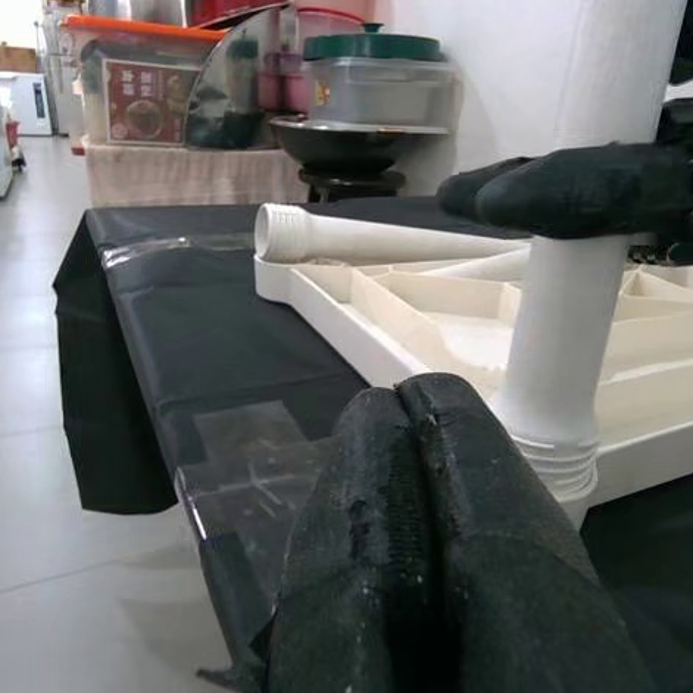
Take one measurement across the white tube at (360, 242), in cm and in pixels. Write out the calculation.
True size ≈ 21.5 cm
Edges: (255, 231), (478, 256)
Size in the image = √((478 − 255)² + (256 − 231)²) = 224 px
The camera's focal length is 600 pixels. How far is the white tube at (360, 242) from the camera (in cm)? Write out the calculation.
Depth = focal length × true size ÷ size in the image = 600 × 21.5 ÷ 224 = 57.6 cm
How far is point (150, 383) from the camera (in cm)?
40.3
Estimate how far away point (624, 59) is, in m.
0.18
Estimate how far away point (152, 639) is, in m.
0.95
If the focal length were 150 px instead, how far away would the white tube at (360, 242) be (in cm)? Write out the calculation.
Depth = focal length × true size ÷ size in the image = 150 × 21.5 ÷ 224 = 14.4 cm
